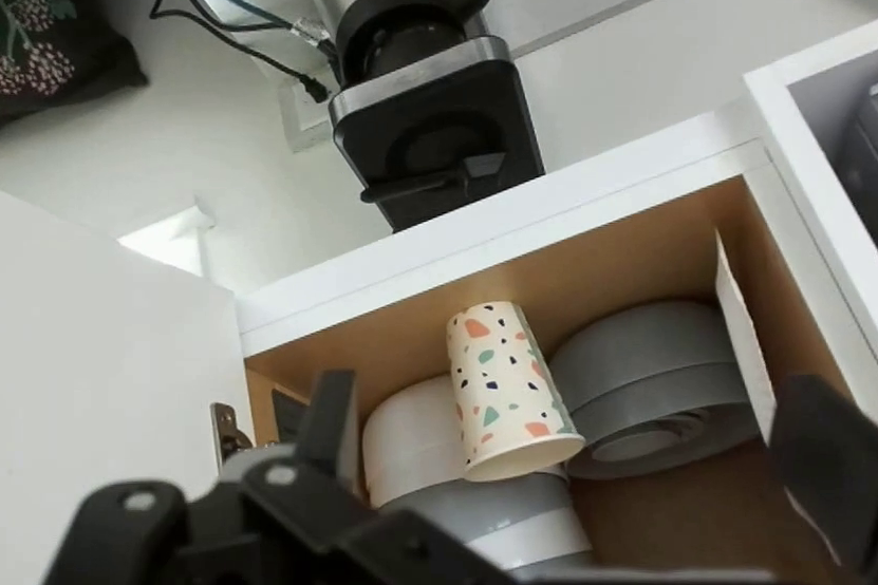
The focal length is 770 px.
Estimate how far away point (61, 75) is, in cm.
113.9
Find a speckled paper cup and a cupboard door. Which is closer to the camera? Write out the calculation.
Speckled paper cup: at (502, 384), depth ~ 52.2 cm
Cupboard door: at (0, 378), depth ~ 34.8 cm
Comparison: 34.8 < 52.2
Closer: cupboard door
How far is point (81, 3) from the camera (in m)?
1.151
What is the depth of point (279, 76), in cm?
106.9
